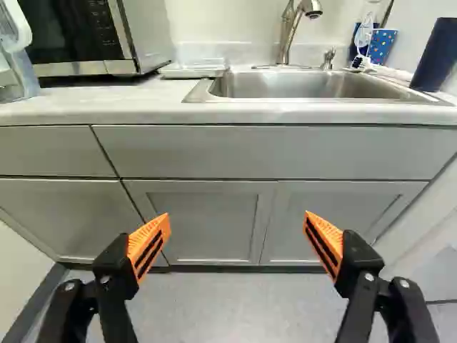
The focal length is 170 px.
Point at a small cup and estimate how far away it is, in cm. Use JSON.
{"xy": [383, 38], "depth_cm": 61.7}
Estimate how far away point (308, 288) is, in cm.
85.4
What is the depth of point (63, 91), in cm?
48.1
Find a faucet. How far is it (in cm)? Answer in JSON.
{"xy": [288, 26], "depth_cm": 65.2}
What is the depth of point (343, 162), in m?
0.438
